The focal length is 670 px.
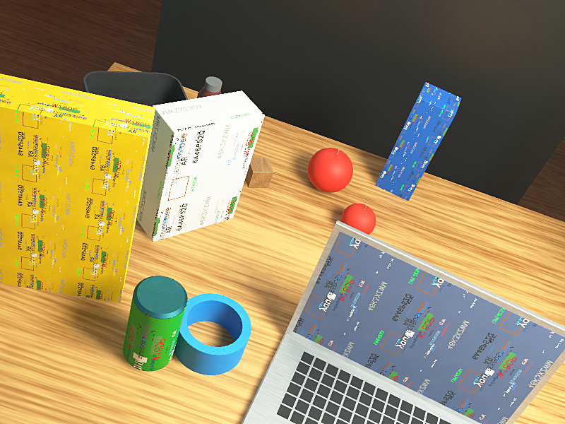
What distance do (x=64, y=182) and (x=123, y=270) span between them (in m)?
0.160

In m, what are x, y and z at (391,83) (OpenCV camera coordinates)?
(0.264, -0.310, 1.612)

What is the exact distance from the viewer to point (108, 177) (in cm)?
77.5

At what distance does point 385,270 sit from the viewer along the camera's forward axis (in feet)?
2.823

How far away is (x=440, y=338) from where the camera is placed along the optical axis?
2.897ft

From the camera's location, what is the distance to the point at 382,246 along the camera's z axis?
847 mm

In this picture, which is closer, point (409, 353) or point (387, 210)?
point (409, 353)

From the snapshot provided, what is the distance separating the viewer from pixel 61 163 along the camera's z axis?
76.1 cm

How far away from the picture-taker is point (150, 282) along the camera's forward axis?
818 millimetres

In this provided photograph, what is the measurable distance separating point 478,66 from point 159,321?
1065 millimetres

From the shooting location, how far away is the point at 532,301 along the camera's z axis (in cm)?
117.1

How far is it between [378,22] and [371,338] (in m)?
0.862

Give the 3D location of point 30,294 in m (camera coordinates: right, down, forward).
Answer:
(-0.342, 0.112, 0.904)

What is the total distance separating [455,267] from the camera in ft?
3.873

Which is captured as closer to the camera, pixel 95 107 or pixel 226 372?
pixel 95 107

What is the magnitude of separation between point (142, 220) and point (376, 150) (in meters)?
0.860

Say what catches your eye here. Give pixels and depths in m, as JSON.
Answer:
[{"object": "box", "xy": [197, 162], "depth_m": 0.960}, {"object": "block", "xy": [259, 173], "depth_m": 1.164}, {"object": "can", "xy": [154, 322], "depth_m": 0.794}]

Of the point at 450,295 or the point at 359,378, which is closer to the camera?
the point at 450,295
